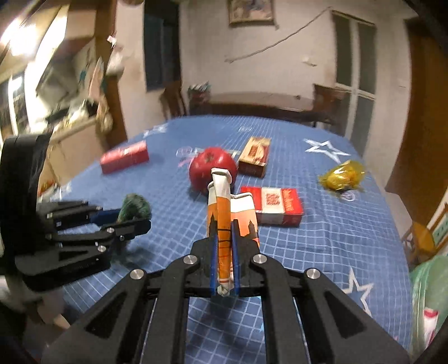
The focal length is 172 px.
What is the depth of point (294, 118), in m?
0.931
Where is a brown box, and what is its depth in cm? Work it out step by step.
Position in the image: (255, 155)
Opposite edges: (241, 153), (267, 158)
Apparent span = sqrt((267 - 241)^2 + (158 - 153)^2) = 26 px
Actual span: about 5.5 cm
Distance from the camera = focal length * actual span / apparent span = 172 * 5.5 / 26 = 36.4 cm
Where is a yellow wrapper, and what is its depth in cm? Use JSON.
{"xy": [343, 175], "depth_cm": 26.0}
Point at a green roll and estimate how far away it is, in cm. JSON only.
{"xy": [134, 209], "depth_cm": 15.1}
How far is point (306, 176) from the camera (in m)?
0.319
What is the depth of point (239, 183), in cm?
30.7
